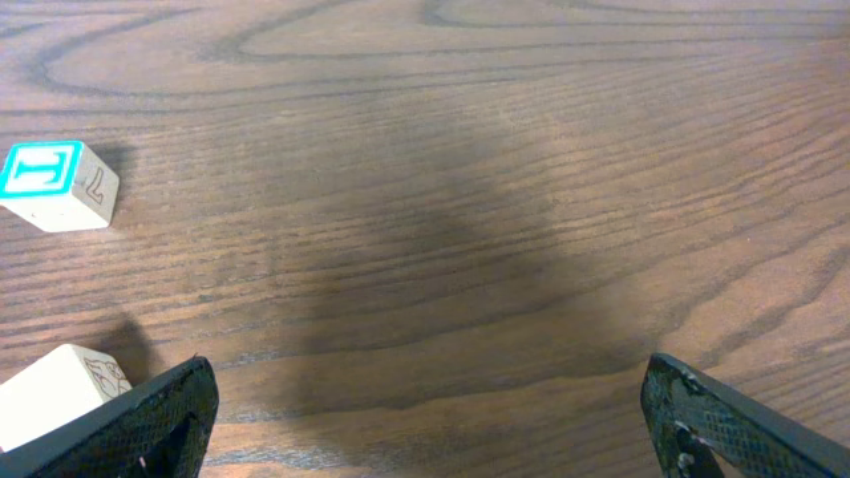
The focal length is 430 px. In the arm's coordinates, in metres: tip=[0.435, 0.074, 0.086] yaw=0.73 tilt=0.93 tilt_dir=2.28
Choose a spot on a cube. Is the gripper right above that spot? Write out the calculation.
Cube: pixel (57, 179)
Going straight down, the gripper lands at: (411, 431)
Gap right in the picture ≈ -0.156 m
Gap up in the picture ≈ 0.093 m
Picture right, in the arm's axes = (cos(yaw), sin(yaw)) = (cos(0.73), sin(0.73)) = (0.745, 0.667)
Picture up, in the arm's axes = (-sin(yaw), cos(yaw)) = (-0.667, 0.745)
Move = gap right * picture right + gap up * picture up = -0.156 * (0.745, 0.667) + 0.093 * (-0.667, 0.745) = (-0.178, -0.035) m
Target = tip + move = (0.435, 0.074) + (-0.178, -0.035) = (0.257, 0.039) m
Length of the move = sqrt((-0.178)^2 + (-0.035)^2) = 0.181 m
Lined up (within 0.02 m)? 0.181 >= 0.02, so no
